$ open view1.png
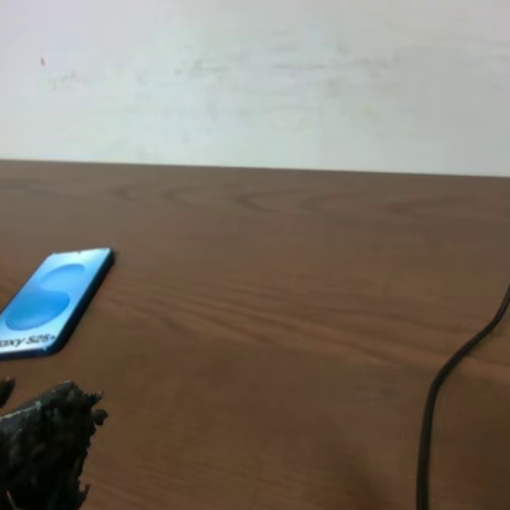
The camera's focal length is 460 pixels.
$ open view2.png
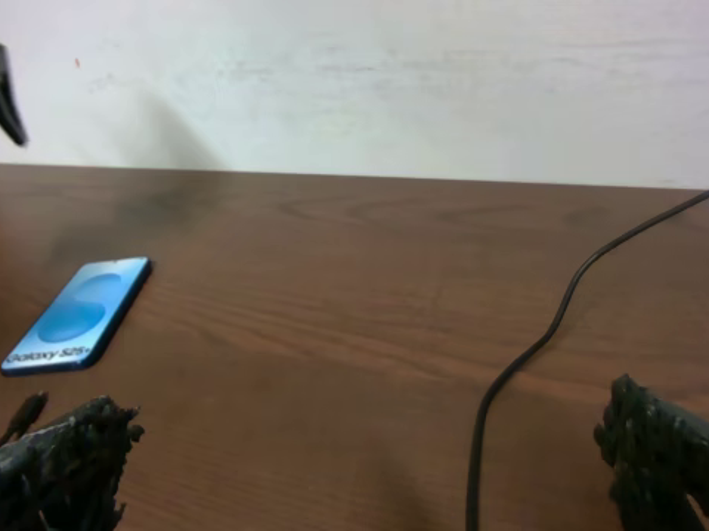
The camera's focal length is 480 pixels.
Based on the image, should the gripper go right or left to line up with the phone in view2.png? left
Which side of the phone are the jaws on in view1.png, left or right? right
